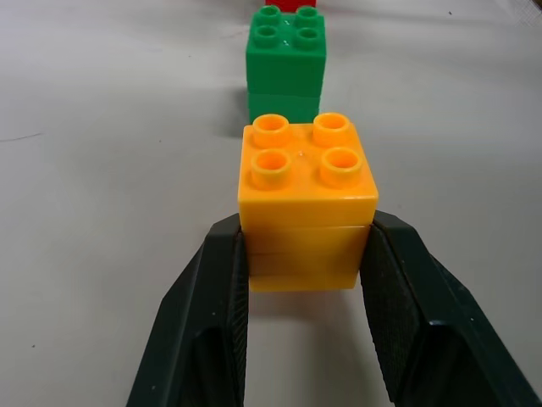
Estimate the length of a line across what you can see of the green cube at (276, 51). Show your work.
Real size ≈ 2.9 cm
Opposite edges: (246, 51), (325, 51)
Size in the image = 325 − 246 = 79 px
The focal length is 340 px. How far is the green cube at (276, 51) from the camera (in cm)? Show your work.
Depth = focal length × real size ÷ size in the image = 340 × 2.9 ÷ 79 = 12.5 cm
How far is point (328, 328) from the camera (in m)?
0.09
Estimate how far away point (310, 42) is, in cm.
11.9
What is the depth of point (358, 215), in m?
0.08
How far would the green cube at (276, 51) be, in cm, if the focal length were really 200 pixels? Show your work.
Depth = focal length × real size ÷ size in the image = 200 × 2.9 ÷ 79 = 7.3 cm
